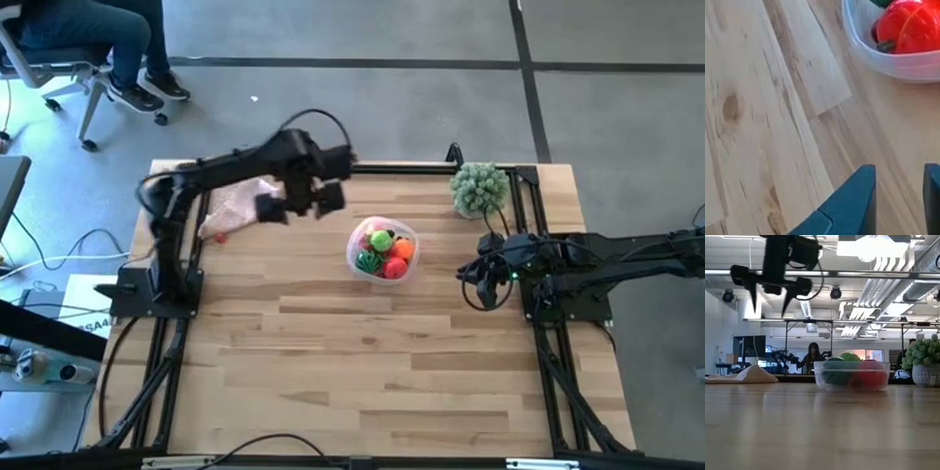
The surface at 760,232 and the surface at 774,96: distance?
1. 12 cm 2. 23 cm
1
What's the distance to the surface at 760,232 from the camera position?
1. 28 cm 2. 61 cm 3. 13 cm
1
When you look at this photo, can you tell me which of the two, the surface at 797,233 or the surface at 774,96, is positioned farther away from the camera that took it?
1. the surface at 797,233 2. the surface at 774,96
2
Which is further off, the surface at 837,61 or the surface at 911,216?
1. the surface at 837,61 2. the surface at 911,216
1
Find the distance between the surface at 880,142 and the camera.
1. 47 cm 2. 27 cm
2
